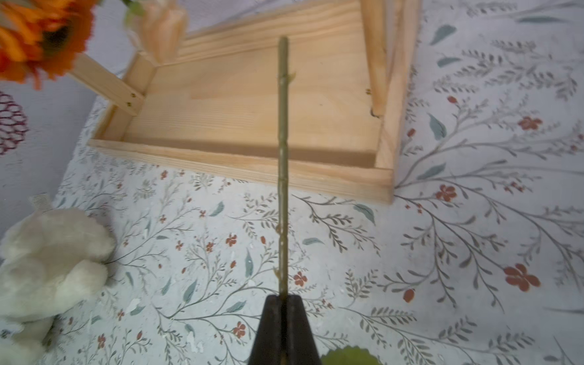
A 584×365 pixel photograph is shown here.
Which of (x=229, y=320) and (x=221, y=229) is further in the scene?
(x=221, y=229)

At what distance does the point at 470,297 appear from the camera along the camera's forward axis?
18.5 cm

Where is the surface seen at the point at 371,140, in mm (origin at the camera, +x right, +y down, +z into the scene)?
(93, -46, 266)

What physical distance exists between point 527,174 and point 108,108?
26.15 inches

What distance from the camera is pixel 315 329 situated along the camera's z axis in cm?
21.9

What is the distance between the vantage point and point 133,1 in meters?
0.235

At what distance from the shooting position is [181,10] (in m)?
0.238

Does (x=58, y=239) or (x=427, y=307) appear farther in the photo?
(x=58, y=239)

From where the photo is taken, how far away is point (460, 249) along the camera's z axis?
19.8cm

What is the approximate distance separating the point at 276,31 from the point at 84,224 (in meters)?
0.443

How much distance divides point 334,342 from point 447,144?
0.212 meters

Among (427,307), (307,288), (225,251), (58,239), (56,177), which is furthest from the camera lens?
(56,177)

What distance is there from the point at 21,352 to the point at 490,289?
59.7cm

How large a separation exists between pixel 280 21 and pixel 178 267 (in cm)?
38.2

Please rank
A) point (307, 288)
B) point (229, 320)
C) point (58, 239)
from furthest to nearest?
1. point (58, 239)
2. point (229, 320)
3. point (307, 288)

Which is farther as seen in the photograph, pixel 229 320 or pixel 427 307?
pixel 229 320

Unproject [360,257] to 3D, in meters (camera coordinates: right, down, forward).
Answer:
(0.068, 0.070, 0.226)

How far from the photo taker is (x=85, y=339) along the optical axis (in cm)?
33.3

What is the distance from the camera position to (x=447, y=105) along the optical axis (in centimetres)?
24.3

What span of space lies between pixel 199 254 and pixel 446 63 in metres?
0.376

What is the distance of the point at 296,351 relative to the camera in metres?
0.064

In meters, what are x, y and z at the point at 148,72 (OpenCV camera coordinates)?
(-0.342, -0.244, 0.514)

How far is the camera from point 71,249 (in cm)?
33.8
